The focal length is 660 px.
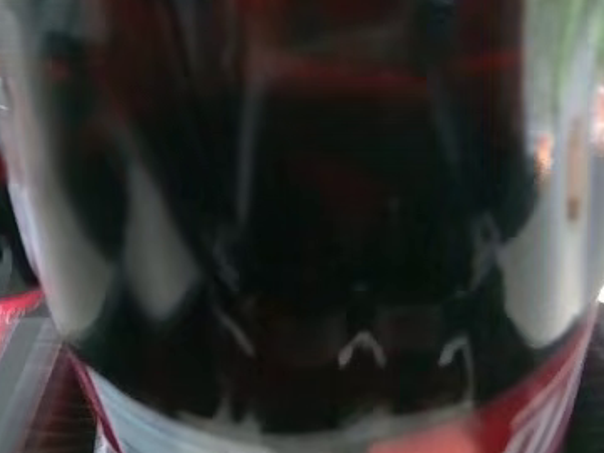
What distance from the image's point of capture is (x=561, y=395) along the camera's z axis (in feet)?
0.215

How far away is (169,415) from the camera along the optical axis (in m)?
0.056

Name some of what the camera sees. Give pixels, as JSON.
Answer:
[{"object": "bottle", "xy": [315, 199]}]

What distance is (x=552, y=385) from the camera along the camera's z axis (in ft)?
0.208

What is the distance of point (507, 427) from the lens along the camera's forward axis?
2.39 inches

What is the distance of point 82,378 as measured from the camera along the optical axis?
0.205 feet

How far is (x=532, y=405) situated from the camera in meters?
0.062
